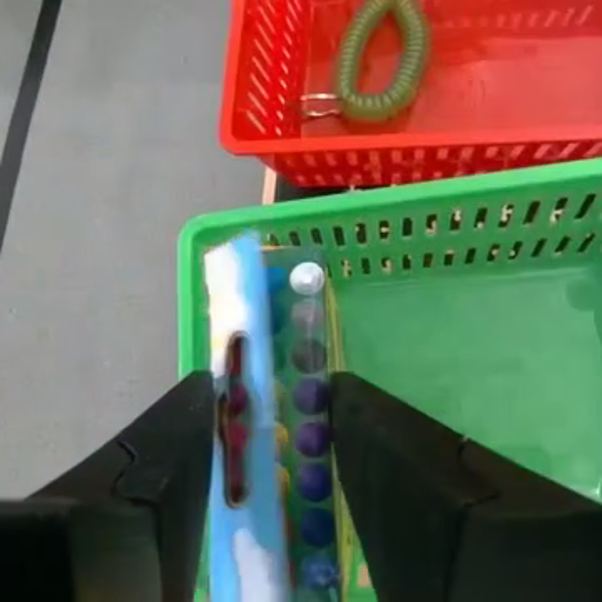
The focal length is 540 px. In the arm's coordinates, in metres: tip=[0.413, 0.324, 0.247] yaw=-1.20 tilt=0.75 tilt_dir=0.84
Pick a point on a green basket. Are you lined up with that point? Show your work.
Green basket: at (545, 285)
Spot straight below the gripper: (275, 400)
Offset right in the picture ≈ 0.068 m
Offset up in the picture ≈ 0.049 m
Picture right, in the arm's axes = (cos(yaw), sin(yaw)) = (cos(-1.20), sin(-1.20)) = (0.362, -0.932)
Picture up, in the arm's axes = (-sin(yaw), cos(yaw)) = (0.932, 0.362)
Move = offset right × picture right + offset up × picture up = 0.068 × (0.362, -0.932) + 0.049 × (0.932, 0.362) = (0.070, -0.046) m
New position = tip + move = (0.413, 0.324) + (0.070, -0.046) = (0.483, 0.278) m
Distance to move = √(0.070² + (-0.046)²) = 0.084 m
Lined up (within 0.02 m)? 0.084 ≥ 0.02, so no
